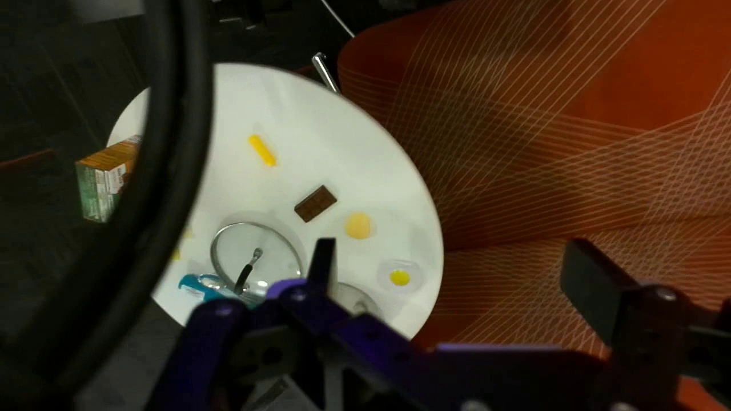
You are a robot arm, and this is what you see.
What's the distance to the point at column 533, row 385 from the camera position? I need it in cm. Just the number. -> 8.5
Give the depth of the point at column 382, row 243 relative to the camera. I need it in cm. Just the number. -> 66.1
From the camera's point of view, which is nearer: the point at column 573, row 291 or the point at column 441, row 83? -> point at column 573, row 291
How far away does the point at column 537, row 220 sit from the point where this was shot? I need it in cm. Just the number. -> 89.5
